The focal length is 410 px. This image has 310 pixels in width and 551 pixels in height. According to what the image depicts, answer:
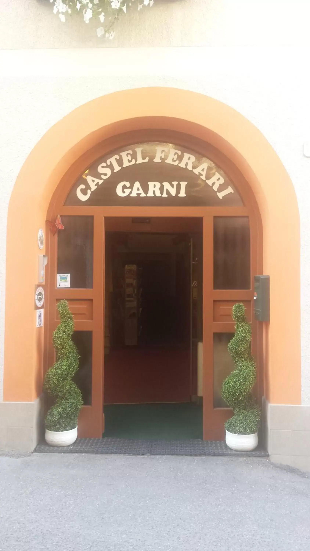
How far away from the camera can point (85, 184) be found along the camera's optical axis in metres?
4.31

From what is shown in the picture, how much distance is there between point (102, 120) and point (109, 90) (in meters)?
0.31

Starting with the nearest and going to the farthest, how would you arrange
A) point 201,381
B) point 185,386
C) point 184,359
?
point 201,381 < point 185,386 < point 184,359

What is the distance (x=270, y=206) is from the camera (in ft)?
12.7

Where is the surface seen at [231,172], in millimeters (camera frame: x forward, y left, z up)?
(4285, -806, 1083)

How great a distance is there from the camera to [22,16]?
4098 mm

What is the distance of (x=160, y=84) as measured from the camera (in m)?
4.00

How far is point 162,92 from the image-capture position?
3.98 metres

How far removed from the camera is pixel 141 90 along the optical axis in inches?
157

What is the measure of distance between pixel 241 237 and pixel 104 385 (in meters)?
2.89

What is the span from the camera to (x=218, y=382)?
14.1 feet

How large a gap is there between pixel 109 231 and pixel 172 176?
11.9ft

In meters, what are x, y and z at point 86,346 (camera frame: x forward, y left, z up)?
(4.28, 0.72, -0.75)

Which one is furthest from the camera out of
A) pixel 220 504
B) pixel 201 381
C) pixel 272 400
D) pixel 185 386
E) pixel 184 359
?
pixel 184 359

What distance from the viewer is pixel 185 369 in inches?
305

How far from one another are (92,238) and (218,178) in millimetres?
1480

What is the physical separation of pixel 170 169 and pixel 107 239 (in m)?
4.64

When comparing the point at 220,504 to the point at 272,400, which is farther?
the point at 272,400

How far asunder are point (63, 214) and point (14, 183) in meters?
0.58

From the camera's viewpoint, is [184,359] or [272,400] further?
[184,359]

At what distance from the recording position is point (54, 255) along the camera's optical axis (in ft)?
14.1

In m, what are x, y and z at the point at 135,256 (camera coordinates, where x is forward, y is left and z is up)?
(10.59, 0.52, 0.50)
